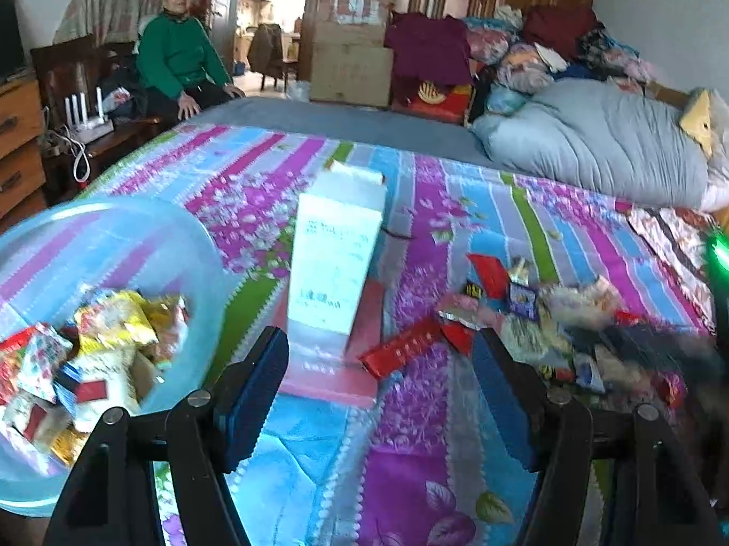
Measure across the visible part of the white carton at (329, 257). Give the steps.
Physical size ≈ 6.0 cm
Edges: (293, 249), (368, 267)
Size in pixels = √((368 − 293)² + (267 − 249)²) = 77 px
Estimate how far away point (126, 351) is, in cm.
18.7
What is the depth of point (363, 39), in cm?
147.4
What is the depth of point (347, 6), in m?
1.380
